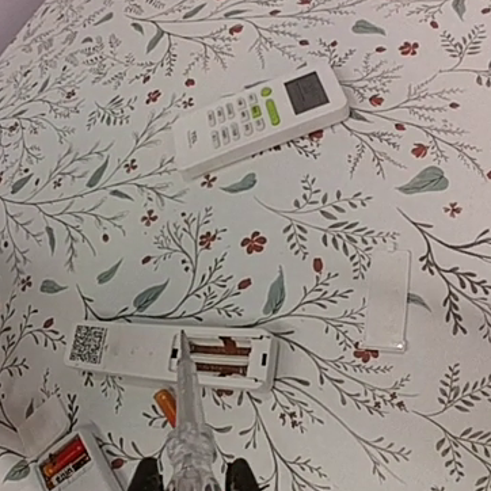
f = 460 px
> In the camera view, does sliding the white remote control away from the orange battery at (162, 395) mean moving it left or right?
right
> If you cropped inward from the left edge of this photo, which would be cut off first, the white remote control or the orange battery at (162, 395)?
the orange battery
